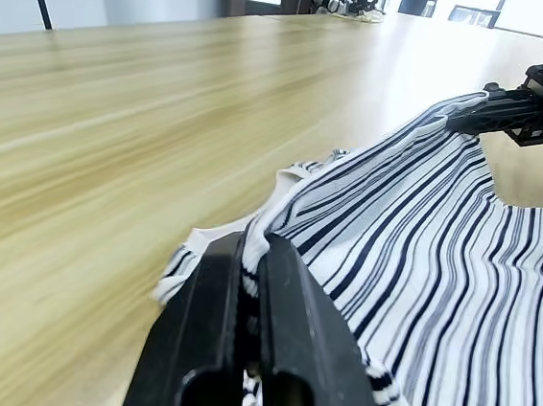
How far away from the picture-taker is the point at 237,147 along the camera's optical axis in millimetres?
369

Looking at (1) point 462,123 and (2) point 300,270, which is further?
(1) point 462,123

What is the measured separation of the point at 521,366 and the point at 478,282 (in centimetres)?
5.7

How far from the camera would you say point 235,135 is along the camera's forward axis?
0.396m

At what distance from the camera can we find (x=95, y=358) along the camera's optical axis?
0.152 metres

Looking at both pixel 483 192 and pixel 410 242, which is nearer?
pixel 410 242

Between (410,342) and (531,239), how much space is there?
16.1cm

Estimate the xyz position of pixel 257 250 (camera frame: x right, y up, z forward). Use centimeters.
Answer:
(-0.4, -1.3, 7.5)

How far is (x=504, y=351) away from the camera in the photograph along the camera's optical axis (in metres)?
0.165

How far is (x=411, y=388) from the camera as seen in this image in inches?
5.71

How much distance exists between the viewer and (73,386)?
0.460 feet

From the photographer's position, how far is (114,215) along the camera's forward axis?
244mm

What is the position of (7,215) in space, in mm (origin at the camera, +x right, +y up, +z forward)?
(-215, -10, 228)

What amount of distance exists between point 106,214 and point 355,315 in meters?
0.214

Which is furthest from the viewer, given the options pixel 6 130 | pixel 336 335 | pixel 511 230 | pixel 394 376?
pixel 6 130

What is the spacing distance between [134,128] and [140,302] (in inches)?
10.50

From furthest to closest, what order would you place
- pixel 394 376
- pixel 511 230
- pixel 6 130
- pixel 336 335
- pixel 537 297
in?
pixel 6 130 > pixel 511 230 > pixel 537 297 > pixel 394 376 > pixel 336 335

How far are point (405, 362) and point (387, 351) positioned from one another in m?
0.010

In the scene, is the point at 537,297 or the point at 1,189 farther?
the point at 1,189

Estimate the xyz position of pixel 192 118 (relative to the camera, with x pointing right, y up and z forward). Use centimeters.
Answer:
(-11.3, 12.1, 42.2)

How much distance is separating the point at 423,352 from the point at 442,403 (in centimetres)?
2.5

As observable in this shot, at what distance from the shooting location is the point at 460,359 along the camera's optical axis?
160mm

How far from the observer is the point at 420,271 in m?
0.206
